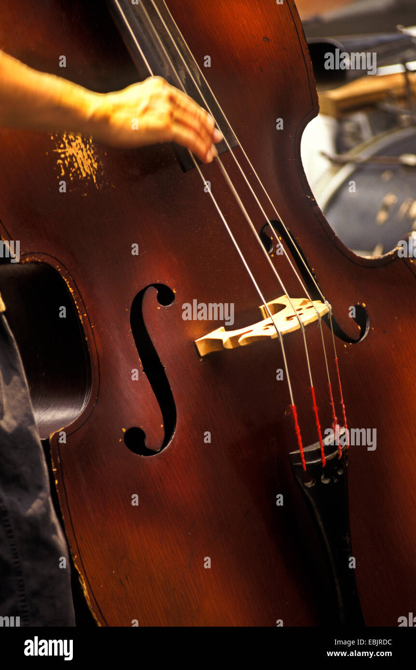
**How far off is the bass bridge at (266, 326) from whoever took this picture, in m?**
1.011 m

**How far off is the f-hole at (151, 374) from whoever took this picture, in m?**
0.985 m

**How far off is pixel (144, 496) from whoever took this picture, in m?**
0.949 m

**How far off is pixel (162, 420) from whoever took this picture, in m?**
0.970 m

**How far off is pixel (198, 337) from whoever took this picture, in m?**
1.009 m

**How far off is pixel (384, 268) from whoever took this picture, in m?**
1.170 m

